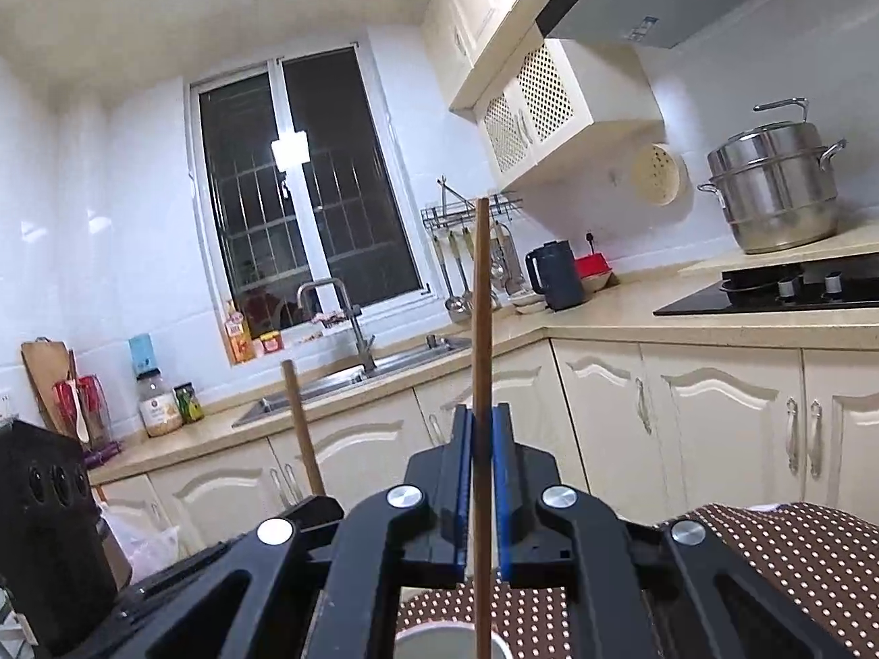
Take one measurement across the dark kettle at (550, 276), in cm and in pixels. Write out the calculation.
Real size ≈ 16.1 cm
Edge pixels: (531, 283), (576, 269)
Apparent size = √((576 − 531)² + (283 − 269)²) = 47 px
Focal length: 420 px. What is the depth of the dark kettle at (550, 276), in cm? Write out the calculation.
Depth = focal length × real size ÷ apparent size = 420 × 16.1 ÷ 47 = 143.9 cm
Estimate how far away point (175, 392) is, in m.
1.26
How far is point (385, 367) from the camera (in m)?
1.42
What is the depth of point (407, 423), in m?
1.08
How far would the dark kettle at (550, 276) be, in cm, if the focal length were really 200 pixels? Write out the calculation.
Depth = focal length × real size ÷ apparent size = 200 × 16.1 ÷ 47 = 68.5 cm
